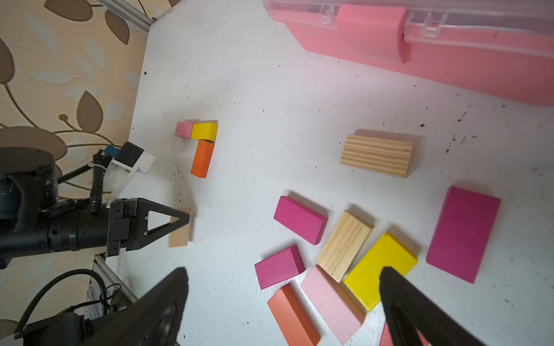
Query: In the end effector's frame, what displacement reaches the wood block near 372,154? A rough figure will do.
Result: right 88 mm, up 17 mm, forward 113 mm
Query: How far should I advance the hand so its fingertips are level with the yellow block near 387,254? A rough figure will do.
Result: 59 mm
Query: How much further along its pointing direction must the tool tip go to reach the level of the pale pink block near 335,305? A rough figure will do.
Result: 50 mm
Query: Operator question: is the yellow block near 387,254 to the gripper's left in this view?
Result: nope
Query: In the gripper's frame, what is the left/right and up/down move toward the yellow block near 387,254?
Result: right 93 mm, down 49 mm
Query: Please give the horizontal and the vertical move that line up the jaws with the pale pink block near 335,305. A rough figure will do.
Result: right 52 mm, down 104 mm
